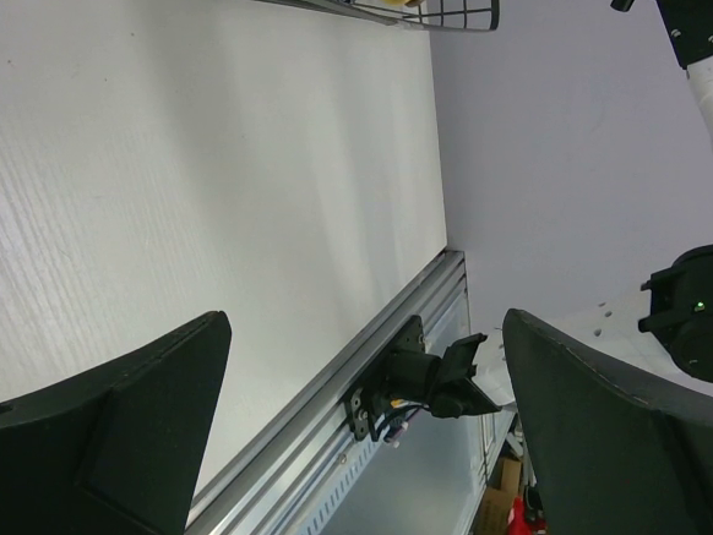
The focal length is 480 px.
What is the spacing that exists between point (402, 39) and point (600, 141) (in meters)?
0.32

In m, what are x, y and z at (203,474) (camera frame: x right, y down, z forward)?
(-0.120, 0.162, 0.376)

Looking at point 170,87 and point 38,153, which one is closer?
point 38,153

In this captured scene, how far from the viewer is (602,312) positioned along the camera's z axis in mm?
422

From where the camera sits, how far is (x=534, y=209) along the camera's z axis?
2.479ft

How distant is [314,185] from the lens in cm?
46.8

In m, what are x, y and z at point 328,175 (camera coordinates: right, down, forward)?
(-0.028, -0.094, 0.488)

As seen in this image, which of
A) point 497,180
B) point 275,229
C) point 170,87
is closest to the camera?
point 170,87

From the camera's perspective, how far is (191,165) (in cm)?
34.2

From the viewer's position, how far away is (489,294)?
33.83 inches

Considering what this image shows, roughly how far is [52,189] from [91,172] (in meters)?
0.03

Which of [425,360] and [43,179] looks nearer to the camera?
[43,179]

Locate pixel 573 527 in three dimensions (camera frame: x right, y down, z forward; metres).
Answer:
(0.045, 0.054, 0.099)

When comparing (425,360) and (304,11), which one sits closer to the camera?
(304,11)

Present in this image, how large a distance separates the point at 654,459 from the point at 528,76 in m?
0.71

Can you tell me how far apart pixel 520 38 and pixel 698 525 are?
726mm

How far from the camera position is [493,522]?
361.4 cm

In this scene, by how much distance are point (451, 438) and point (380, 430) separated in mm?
327

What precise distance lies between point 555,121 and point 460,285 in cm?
31.1

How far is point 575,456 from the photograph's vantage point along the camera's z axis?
98mm

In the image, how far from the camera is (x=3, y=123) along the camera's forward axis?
0.24 meters

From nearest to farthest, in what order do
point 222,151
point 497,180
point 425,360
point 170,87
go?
point 170,87 → point 222,151 → point 425,360 → point 497,180

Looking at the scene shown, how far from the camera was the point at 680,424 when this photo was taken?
0.212 ft
